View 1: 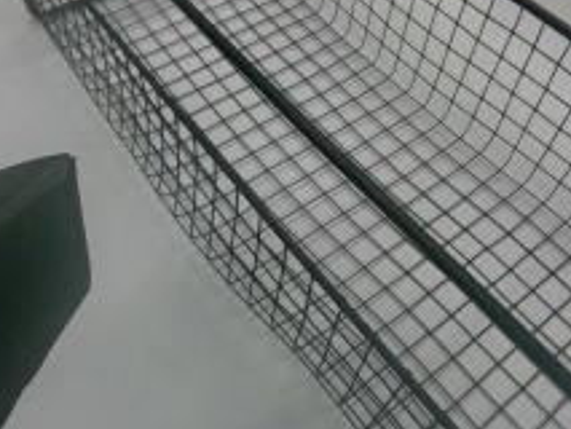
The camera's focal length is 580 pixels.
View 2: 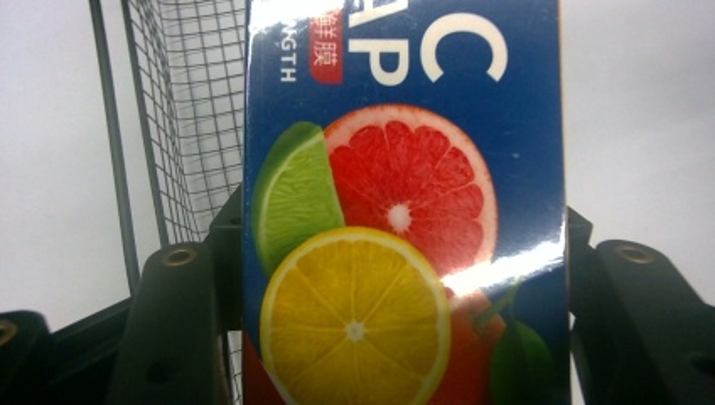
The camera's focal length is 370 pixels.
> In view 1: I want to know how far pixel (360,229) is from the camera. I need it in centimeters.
26.1
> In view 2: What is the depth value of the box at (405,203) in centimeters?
6.8
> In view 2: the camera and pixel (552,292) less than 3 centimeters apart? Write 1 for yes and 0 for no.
0
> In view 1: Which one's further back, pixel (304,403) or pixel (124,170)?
pixel (124,170)
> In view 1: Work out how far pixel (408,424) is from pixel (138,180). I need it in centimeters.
15.9
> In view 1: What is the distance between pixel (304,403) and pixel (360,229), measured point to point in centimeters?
8.0
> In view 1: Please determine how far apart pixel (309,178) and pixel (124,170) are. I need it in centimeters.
8.7
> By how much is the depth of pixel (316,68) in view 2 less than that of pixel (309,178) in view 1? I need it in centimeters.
20.2
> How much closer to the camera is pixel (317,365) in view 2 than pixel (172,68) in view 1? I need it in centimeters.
24.9
